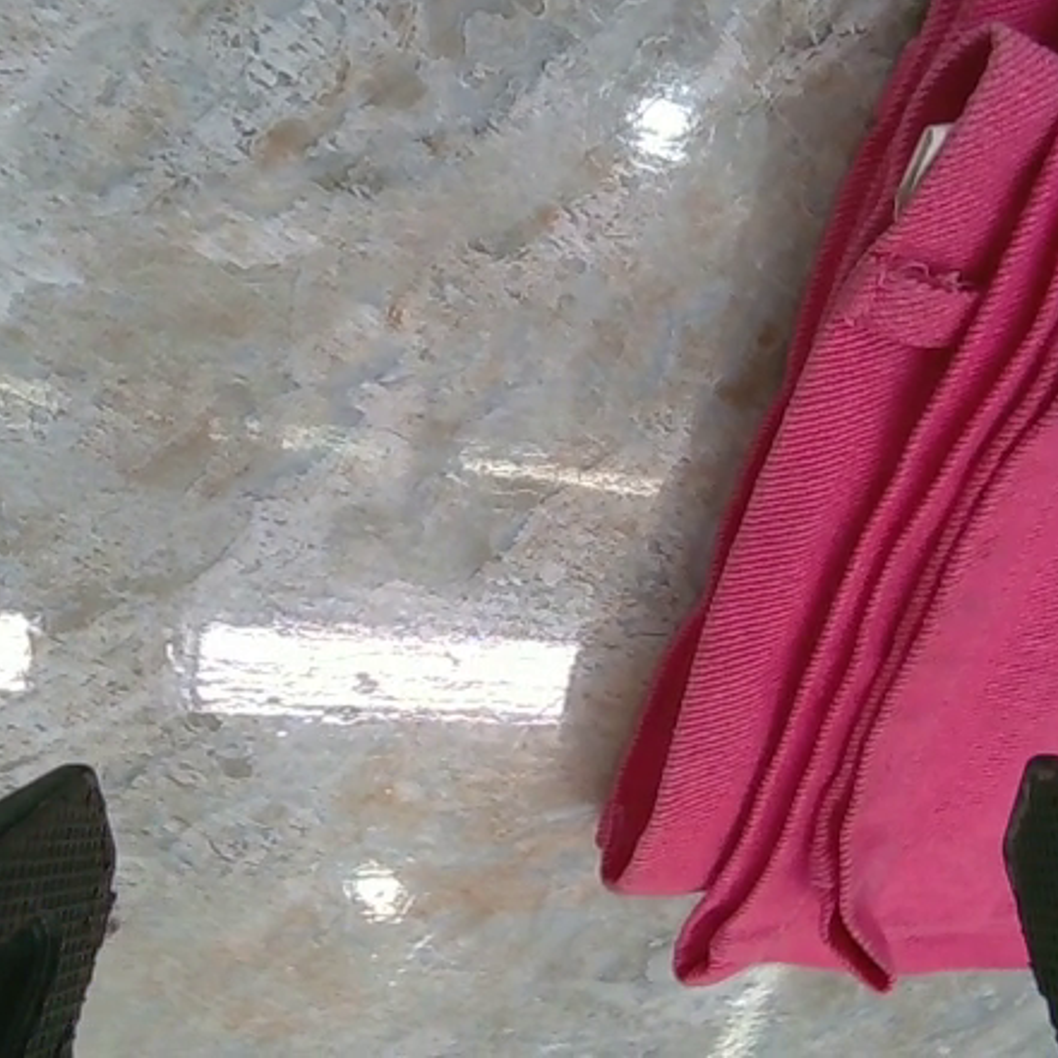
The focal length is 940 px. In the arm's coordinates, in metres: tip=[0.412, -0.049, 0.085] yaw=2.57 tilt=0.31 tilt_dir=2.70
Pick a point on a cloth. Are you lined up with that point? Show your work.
Cloth: at (1018, 531)
Spot straight below the gripper: (422, 503)
Gap right in the image ≈ 0.097 m
Gap up in the image ≈ -0.005 m
Image right, in the arm's axes = (cos(yaw), sin(yaw)) = (cos(2.57), sin(2.57)) = (-0.841, 0.541)
Image up, in the arm's axes = (-sin(yaw), cos(yaw)) = (-0.541, -0.841)
Move = gap right × image right + gap up × image up = 0.097 × (-0.841, 0.541) + (-0.005) × (-0.541, -0.841) = (-0.079, 0.057) m
New position = tip + move = (0.412, -0.049) + (-0.079, 0.057) = (0.333, 0.008) m
Length of the move = √((-0.079)² + 0.057²) = 0.097 m
Lined up (within 0.02 m)? 0.097 ≥ 0.02, so no
